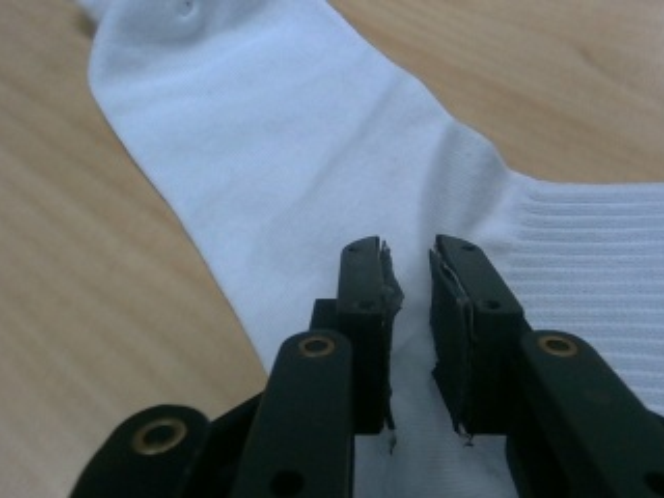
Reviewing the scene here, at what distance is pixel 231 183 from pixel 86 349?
0.063 metres

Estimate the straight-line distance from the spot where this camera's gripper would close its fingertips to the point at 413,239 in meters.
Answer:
0.013

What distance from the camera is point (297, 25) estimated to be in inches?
6.46

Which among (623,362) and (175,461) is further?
(623,362)

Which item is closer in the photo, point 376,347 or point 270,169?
point 376,347

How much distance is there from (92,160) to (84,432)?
0.088 m

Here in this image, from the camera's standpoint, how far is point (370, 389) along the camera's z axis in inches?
3.03

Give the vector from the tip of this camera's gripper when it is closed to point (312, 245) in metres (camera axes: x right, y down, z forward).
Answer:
(-0.023, -0.009, 0.016)

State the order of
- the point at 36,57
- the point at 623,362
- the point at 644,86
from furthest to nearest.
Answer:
the point at 36,57, the point at 644,86, the point at 623,362

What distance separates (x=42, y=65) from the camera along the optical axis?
18.7cm

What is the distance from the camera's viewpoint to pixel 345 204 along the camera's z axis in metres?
0.130

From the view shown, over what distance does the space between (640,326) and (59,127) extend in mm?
195

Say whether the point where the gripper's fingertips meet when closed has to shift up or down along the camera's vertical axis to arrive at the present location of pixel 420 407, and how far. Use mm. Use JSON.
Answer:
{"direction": "down", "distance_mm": 23}

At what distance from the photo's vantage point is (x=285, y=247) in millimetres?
129

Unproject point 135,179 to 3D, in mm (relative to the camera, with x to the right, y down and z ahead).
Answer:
(-64, -23, 152)

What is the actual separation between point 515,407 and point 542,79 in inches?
4.07

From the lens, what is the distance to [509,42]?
5.49 inches

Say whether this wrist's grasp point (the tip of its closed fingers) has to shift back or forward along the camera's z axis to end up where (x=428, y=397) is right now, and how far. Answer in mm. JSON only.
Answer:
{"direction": "back", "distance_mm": 23}

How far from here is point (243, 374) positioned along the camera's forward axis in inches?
4.65

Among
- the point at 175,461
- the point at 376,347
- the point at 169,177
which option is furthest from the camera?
the point at 169,177

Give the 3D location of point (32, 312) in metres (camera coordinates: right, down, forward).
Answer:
(-0.089, 0.019, 0.141)

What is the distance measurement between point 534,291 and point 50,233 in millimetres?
148

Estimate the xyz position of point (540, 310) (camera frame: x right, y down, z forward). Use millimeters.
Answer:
(51, 15, 106)

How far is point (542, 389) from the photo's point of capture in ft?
0.197

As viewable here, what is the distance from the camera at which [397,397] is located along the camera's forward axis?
3.52 inches

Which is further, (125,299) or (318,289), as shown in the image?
(125,299)

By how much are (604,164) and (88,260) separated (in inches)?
6.04
